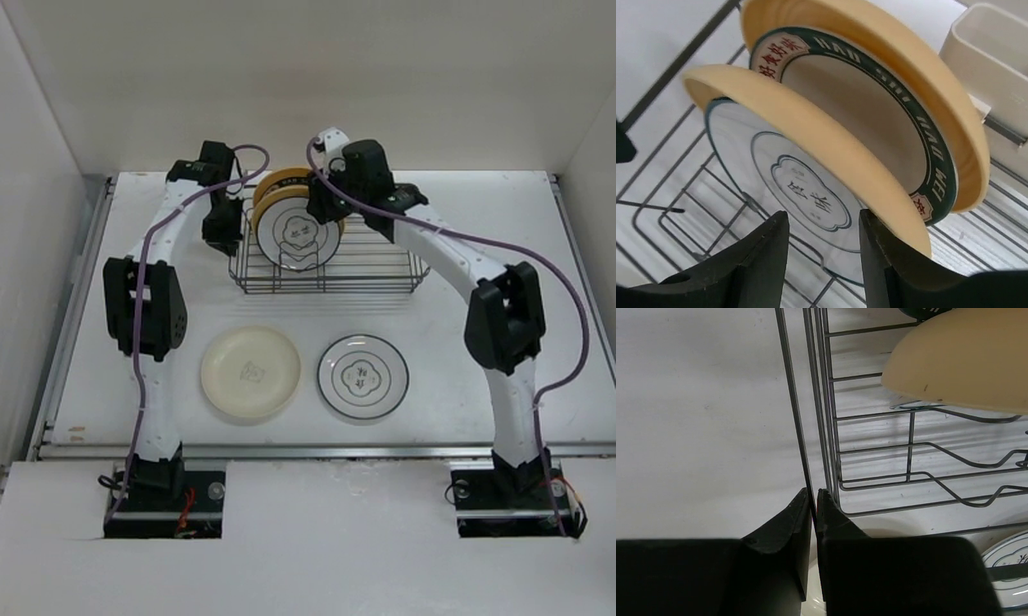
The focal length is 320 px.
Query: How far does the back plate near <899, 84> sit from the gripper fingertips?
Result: 7.7 centimetres.
